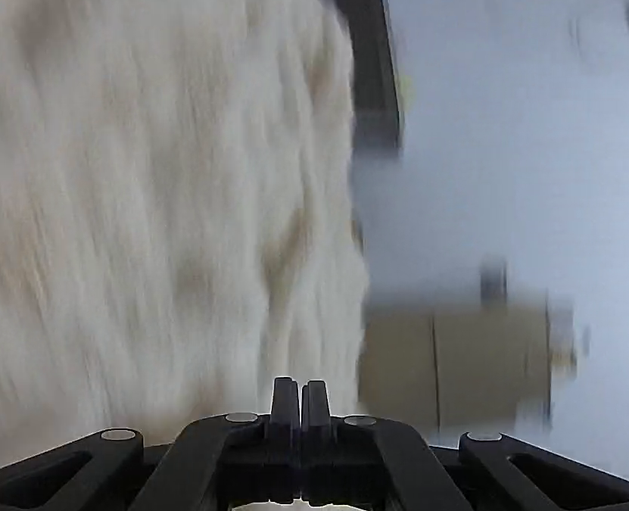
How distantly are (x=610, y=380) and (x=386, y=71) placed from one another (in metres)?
1.376

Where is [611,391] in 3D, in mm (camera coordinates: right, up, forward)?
(1114, -502, 1889)

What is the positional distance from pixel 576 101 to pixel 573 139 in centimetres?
15.5

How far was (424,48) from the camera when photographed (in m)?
2.007

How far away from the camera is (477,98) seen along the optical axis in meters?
1.993

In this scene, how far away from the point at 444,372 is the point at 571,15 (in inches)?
59.21

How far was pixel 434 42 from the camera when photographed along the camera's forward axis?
6.577 ft

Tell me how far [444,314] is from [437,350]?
0.345 ft

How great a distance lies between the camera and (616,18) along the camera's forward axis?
1.954 meters

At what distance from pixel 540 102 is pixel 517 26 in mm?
316

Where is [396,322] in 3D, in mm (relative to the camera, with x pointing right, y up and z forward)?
(231, -188, 1595)

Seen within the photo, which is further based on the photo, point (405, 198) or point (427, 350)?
point (405, 198)

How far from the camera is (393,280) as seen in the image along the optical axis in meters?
1.997

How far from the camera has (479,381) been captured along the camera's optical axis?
5.114 ft

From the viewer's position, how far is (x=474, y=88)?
1.994 meters

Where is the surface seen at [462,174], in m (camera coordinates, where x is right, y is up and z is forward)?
(0.530, 0.291, 1.990)

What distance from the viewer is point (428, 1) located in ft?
6.577

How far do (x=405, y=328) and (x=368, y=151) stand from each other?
2.360ft

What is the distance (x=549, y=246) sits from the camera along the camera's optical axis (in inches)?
76.81
